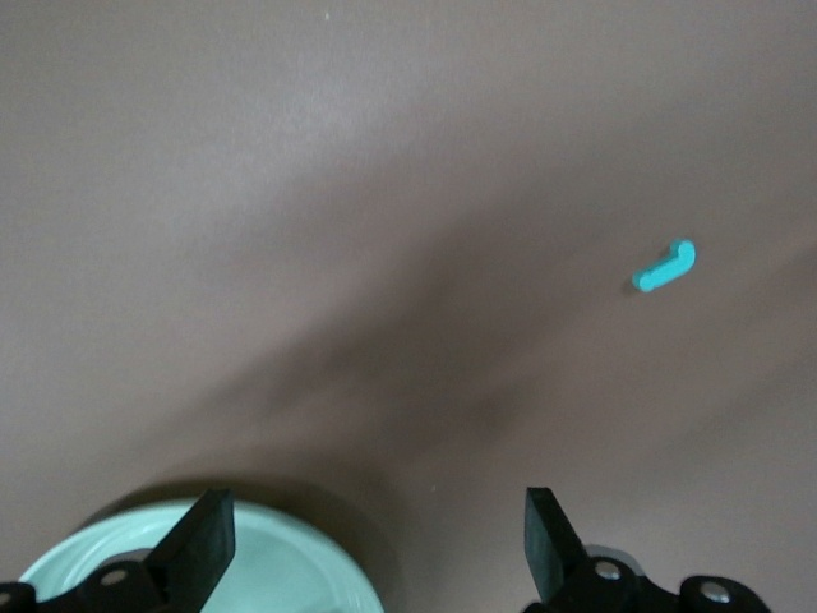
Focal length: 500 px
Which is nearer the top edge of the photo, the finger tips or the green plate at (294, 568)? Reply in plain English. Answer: The finger tips are closer to the top edge than the green plate at (294, 568).
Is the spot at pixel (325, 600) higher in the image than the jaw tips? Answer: No.
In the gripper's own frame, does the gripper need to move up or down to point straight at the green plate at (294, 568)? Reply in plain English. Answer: You'd move down.
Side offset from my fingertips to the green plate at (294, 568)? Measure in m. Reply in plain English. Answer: For the green plate at (294, 568): 0.054 m left.
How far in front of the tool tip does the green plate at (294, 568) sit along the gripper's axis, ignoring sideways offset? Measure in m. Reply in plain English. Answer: 0.096 m along the approach axis.
